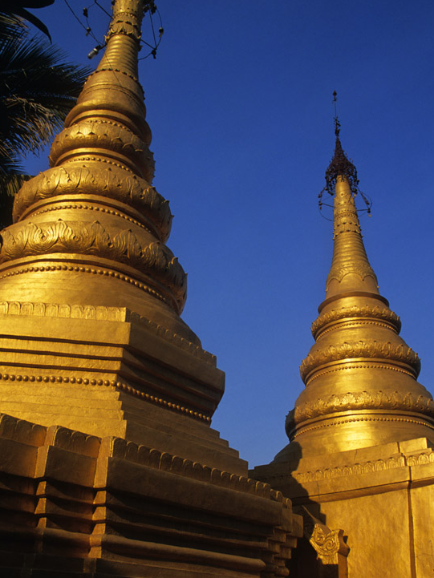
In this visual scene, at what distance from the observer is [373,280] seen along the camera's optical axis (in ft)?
59.3

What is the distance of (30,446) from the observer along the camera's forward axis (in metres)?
5.81

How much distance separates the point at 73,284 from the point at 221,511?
3800mm

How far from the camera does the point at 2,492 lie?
5633 mm

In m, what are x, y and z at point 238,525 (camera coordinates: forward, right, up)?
(7.47, 0.27, -2.98)

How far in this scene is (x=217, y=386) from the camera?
899 cm

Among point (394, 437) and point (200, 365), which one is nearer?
point (200, 365)

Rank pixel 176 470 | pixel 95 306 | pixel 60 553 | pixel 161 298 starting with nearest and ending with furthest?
1. pixel 60 553
2. pixel 176 470
3. pixel 95 306
4. pixel 161 298

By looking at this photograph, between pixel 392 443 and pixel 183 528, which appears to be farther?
pixel 392 443

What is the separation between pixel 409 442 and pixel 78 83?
944 cm

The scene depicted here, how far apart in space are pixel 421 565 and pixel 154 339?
6.36 meters

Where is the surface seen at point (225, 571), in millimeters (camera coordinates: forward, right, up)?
(7098, 96, -3391)

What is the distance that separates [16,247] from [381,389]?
30.4 feet

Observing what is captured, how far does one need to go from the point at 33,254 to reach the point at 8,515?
14.8ft

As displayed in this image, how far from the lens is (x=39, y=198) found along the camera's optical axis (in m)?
10.3

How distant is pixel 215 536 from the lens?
710 centimetres

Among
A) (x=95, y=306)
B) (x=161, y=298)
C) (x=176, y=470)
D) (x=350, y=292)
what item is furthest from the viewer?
(x=350, y=292)

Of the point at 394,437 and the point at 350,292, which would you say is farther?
the point at 350,292

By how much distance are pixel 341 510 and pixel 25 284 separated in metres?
7.67

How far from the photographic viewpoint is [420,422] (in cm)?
1404

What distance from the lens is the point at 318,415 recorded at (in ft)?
47.9

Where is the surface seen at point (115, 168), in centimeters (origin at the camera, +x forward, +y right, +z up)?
(1075, -184, 219)

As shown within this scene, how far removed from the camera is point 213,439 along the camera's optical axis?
8291mm
